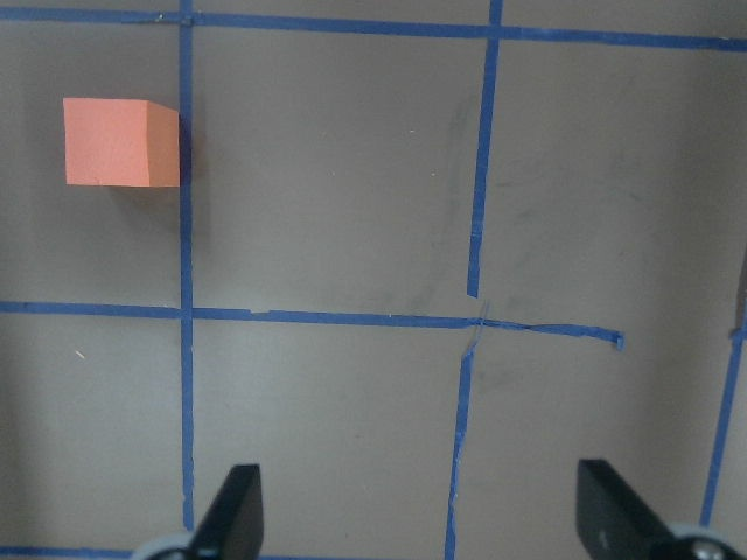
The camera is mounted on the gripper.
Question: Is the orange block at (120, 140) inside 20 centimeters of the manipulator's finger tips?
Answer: no

